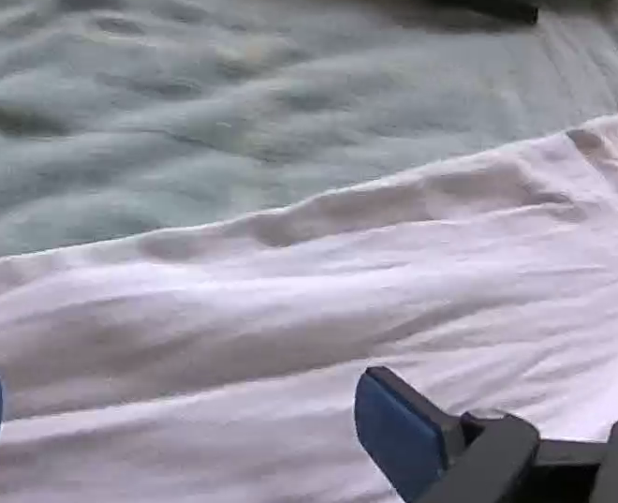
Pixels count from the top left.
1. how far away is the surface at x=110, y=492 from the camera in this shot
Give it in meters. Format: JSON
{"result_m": 0.16}
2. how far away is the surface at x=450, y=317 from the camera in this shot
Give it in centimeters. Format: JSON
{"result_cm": 22}
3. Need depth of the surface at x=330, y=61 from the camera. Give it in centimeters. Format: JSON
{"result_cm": 31}
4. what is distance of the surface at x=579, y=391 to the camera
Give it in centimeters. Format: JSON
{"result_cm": 20}
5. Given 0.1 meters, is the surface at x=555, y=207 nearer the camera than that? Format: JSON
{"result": false}
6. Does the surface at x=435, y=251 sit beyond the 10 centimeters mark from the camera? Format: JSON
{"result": true}
